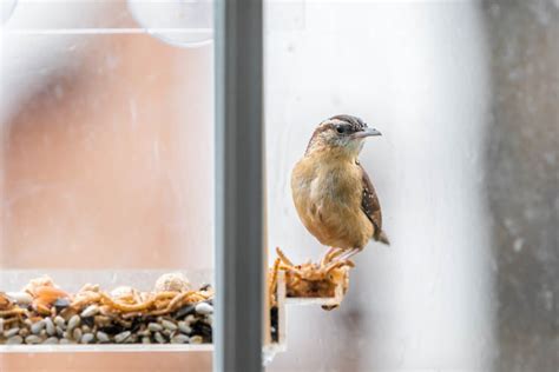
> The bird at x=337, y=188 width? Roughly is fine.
5 centimetres
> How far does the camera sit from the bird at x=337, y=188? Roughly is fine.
86 centimetres
